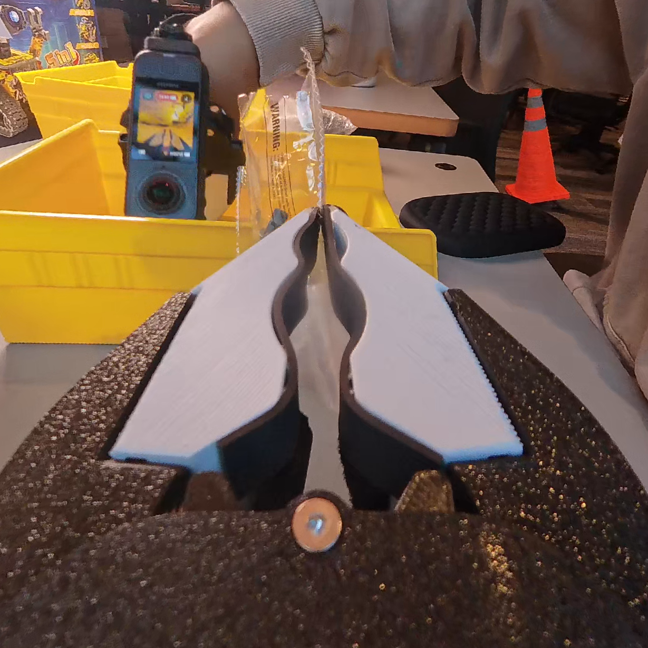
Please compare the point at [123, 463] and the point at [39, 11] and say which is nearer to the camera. The point at [123, 463].
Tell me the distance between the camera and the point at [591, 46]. 0.328 m.
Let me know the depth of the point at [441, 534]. 0.056 m.
